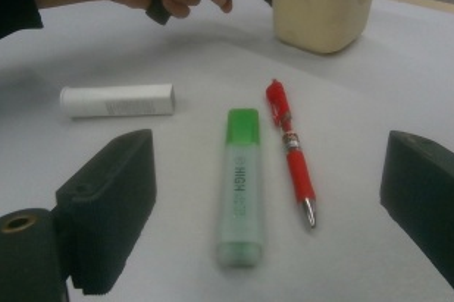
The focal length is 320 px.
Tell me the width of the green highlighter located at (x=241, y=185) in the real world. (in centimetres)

Approx. 2.3 centimetres.

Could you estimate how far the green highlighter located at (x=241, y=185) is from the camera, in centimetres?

Approx. 19.0 centimetres.

